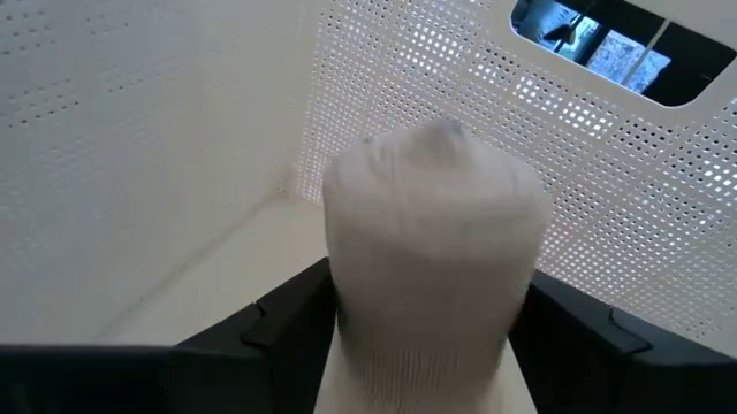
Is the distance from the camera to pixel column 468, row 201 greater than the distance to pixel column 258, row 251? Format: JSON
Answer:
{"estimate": false}
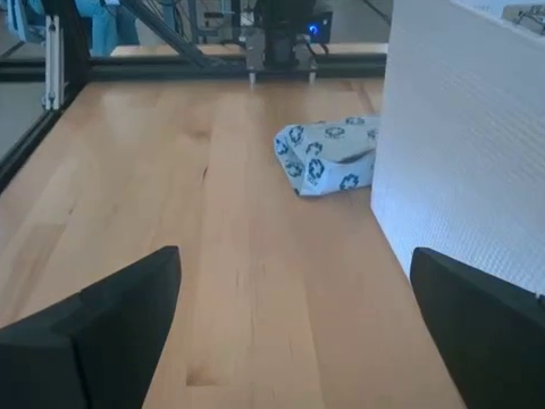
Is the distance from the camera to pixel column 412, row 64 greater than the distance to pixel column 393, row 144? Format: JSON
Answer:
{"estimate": false}
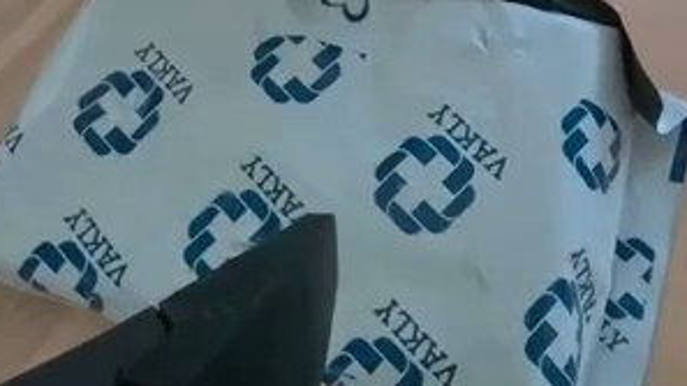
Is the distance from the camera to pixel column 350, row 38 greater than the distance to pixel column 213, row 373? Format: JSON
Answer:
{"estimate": true}
